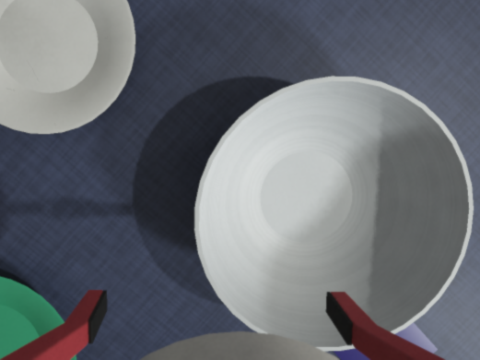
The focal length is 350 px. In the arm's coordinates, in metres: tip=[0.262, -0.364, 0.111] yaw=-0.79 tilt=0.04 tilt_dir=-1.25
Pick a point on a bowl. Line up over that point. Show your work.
Bowl: pixel (333, 209)
Going straight down, the gripper lands at: (203, 229)
Offset right in the picture ≈ 0.112 m
Offset up in the picture ≈ 0.002 m
Picture right, in the arm's axes = (cos(yaw), sin(yaw)) = (cos(-0.79), sin(-0.79)) = (0.704, -0.710)
Picture up, in the arm's axes = (-sin(yaw), cos(yaw)) = (0.710, 0.704)
Move = offset right × picture right + offset up × picture up = 0.112 × (0.704, -0.710) + 0.002 × (0.710, 0.704) = (0.080, -0.078) m
Goal = tip + move = (0.262, -0.364) + (0.080, -0.078) = (0.342, -0.442) m
Distance to move = √(0.080² + (-0.078)²) = 0.112 m
Lined up already (within 0.02 m)? 0.112 ≥ 0.02, so no
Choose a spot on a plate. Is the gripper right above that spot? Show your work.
Plate: pixel (38, 35)
Going straight down, the gripper lands at: (203, 229)
Offset right in the picture ≈ -0.128 m
Offset up in the picture ≈ 0.141 m
Picture right, in the arm's axes = (cos(yaw), sin(yaw)) = (cos(-0.79), sin(-0.79)) = (0.704, -0.710)
Picture up, in the arm's axes = (-sin(yaw), cos(yaw)) = (0.710, 0.704)
Move = offset right × picture right + offset up × picture up = -0.128 × (0.704, -0.710) + 0.141 × (0.710, 0.704) = (0.010, 0.190) m
Goal = tip + move = (0.262, -0.364) + (0.010, 0.190) = (0.272, -0.174) m
Distance to move = √(0.010² + 0.190²) = 0.190 m
Lined up (within 0.02 m)? 0.190 ≥ 0.02, so no
